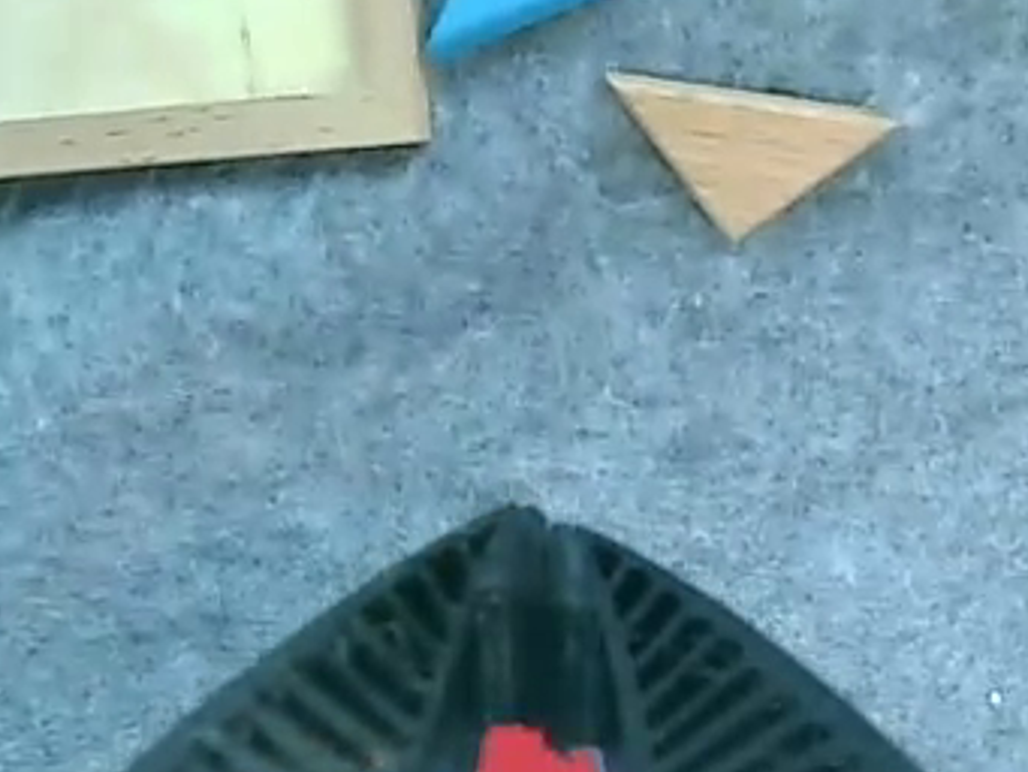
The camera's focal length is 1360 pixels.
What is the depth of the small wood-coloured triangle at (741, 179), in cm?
21.5
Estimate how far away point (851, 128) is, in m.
0.218
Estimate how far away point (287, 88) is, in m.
0.225
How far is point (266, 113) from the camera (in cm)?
22.4
